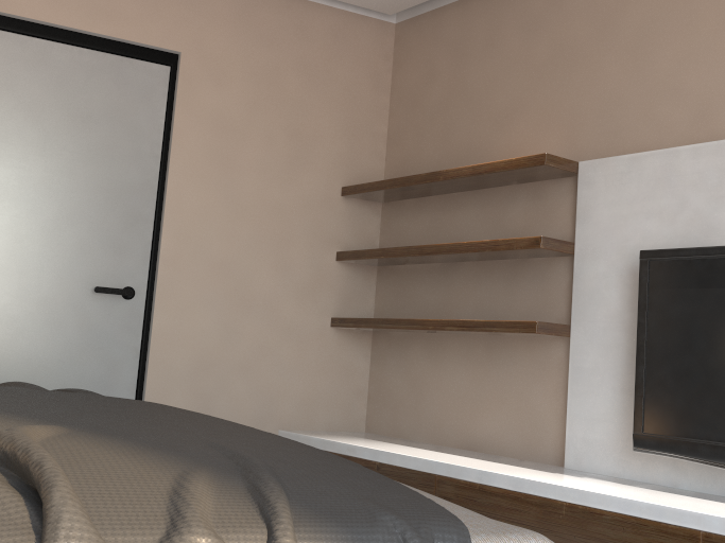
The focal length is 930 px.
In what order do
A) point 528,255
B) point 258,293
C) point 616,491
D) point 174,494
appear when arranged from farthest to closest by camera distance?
point 258,293 → point 528,255 → point 616,491 → point 174,494

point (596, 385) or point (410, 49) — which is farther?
point (410, 49)

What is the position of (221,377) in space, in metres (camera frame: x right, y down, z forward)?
(-0.65, 0.48, 4.35)

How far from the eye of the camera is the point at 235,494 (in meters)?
1.02

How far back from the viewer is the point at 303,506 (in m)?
1.02

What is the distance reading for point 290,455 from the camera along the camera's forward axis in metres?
1.29

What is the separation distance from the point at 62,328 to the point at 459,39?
2.24 m

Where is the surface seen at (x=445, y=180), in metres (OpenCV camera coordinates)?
(0.36, -0.40, 4.05)

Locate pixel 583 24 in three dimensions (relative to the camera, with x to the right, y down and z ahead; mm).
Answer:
(915, -1022, 3795)

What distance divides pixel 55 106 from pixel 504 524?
349 cm

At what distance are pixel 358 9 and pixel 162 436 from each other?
3.80m

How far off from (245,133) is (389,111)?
796 millimetres

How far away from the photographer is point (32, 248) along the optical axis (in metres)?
4.06

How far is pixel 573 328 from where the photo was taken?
142 inches

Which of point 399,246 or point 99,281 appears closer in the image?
point 99,281

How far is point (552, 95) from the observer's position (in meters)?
3.89

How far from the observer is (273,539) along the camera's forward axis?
3.03ft

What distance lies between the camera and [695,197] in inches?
127

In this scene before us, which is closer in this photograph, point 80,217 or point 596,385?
point 596,385

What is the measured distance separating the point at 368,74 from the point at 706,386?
8.24ft

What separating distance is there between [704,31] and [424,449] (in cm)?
202

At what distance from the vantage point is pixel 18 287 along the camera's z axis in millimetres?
4031

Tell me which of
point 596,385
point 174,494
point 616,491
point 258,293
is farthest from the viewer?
point 258,293
